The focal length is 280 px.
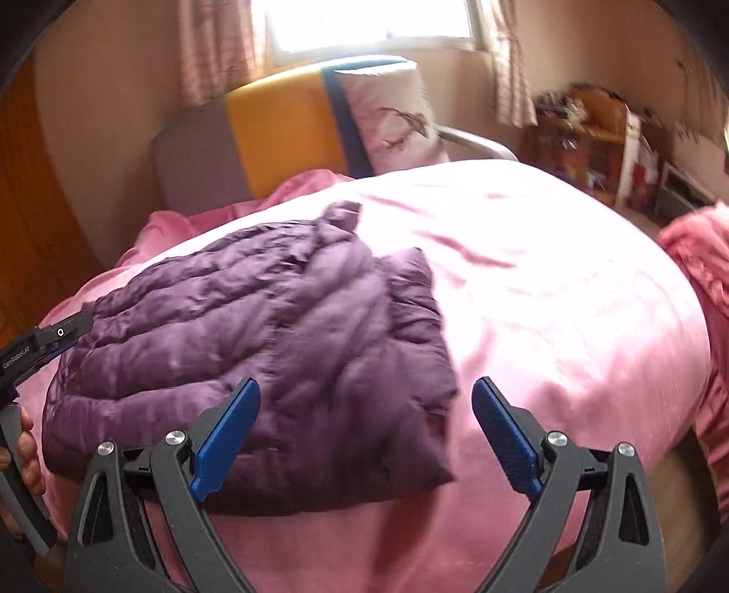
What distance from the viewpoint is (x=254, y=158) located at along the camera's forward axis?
0.857m

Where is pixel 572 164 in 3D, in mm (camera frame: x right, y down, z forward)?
(1166, -798, 1103)

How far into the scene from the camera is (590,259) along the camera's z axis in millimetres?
225

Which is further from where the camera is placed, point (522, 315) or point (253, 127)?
point (253, 127)

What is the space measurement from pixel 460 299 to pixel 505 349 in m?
0.058

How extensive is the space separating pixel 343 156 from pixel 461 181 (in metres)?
0.672

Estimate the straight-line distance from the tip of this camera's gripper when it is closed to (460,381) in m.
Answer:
0.072

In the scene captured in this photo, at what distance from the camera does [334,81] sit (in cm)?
77.0

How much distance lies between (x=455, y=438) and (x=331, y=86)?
1088 mm

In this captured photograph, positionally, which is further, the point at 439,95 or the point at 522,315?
the point at 439,95

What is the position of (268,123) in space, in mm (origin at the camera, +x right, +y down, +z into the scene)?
(-344, -656, 810)

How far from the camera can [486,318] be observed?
0.201 m

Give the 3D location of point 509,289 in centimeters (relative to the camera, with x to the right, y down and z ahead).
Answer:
(12.4, -1.5, 21.9)

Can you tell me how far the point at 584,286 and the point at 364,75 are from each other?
3.069ft

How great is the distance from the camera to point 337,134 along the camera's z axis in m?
0.876

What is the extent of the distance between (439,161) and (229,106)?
80.5 cm

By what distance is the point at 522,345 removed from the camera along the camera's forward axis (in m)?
0.178

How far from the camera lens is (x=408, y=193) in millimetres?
385

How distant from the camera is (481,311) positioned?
0.680 ft

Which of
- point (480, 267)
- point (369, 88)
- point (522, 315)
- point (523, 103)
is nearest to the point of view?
point (522, 315)

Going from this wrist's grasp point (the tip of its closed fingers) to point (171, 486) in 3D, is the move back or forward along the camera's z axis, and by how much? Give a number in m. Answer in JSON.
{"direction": "back", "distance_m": 0.083}

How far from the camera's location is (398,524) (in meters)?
0.119

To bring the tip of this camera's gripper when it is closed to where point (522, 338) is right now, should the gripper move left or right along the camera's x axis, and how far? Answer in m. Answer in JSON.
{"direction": "right", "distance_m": 0.114}

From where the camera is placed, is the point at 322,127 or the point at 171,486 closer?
the point at 171,486

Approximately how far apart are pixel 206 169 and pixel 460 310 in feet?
3.426

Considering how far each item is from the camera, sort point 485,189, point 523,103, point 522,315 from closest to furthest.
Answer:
point 522,315
point 485,189
point 523,103

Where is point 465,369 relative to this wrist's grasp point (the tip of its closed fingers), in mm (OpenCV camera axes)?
(65, 4, 43)
